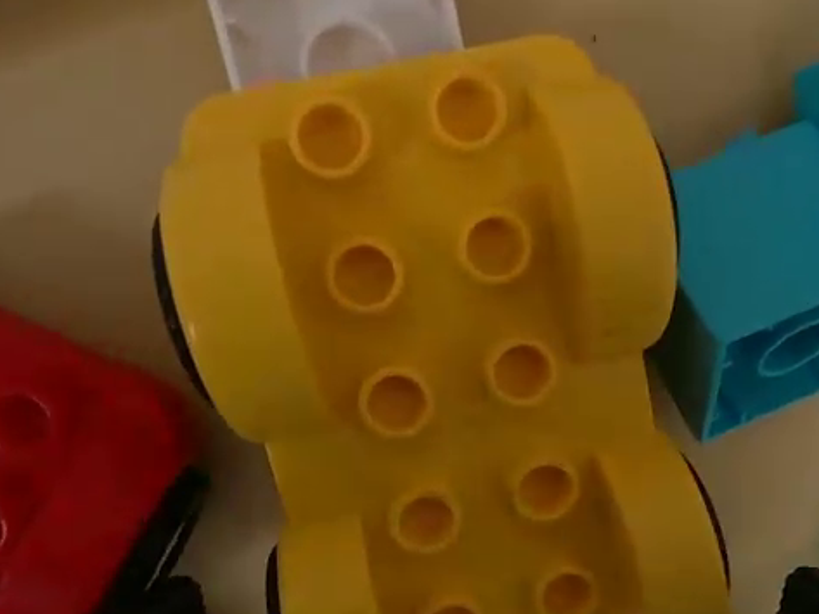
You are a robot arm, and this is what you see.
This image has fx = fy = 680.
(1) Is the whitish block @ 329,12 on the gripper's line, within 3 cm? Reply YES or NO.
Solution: NO.
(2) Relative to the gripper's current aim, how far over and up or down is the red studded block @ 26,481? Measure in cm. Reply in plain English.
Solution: Shift it 6.3 cm to the left and 1.9 cm up.
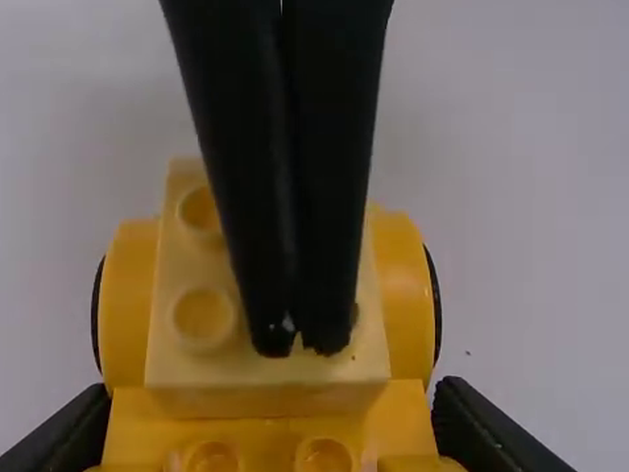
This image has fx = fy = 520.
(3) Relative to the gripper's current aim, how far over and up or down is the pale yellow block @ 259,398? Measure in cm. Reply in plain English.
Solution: Shift it 0.2 cm to the left and 2.0 cm up.
